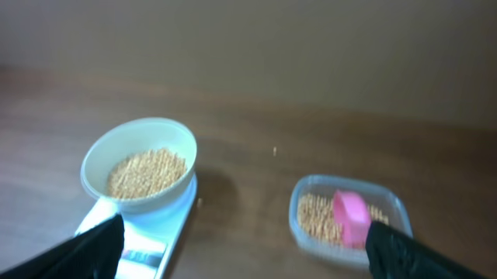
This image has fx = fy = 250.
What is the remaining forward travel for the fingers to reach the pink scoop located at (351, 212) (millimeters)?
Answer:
189 millimetres
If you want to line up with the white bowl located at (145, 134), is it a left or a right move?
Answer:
Left
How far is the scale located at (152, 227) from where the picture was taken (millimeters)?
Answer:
381 millimetres
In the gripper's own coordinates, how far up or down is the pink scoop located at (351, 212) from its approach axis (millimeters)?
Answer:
154 millimetres down
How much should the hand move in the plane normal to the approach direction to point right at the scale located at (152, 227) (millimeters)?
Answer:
143 millimetres to the left and 210 millimetres down
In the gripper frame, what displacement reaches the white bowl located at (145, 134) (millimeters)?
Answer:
181 millimetres to the left, 107 millimetres down and 337 millimetres forward
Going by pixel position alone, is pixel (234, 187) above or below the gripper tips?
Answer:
Above
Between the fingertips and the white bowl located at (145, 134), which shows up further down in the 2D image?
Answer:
The fingertips
